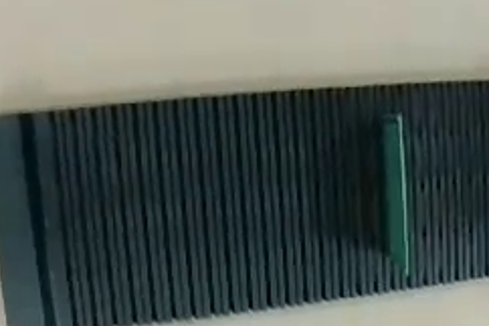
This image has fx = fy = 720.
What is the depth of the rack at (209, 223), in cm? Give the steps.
Real size ≈ 17.5 cm
Edge pixels: (267, 91), (288, 306)
Size in the image = √((288 - 267)² + (306 - 91)²) = 216 px
Depth = focal length · real size / size in the image = 720 · 17.5 / 216 = 58.3 cm
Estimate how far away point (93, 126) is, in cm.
53.5
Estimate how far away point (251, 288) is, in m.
0.58
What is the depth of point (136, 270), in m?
0.56
